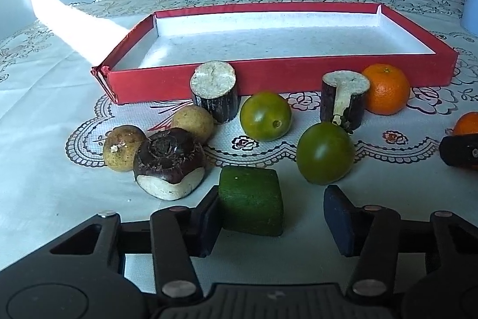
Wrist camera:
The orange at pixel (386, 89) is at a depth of 229 millimetres.
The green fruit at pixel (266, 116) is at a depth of 203 millimetres.
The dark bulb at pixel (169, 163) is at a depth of 164 millimetres.
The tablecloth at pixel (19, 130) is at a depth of 218 millimetres.
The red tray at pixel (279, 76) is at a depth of 252 millimetres.
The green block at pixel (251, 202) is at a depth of 134 millimetres.
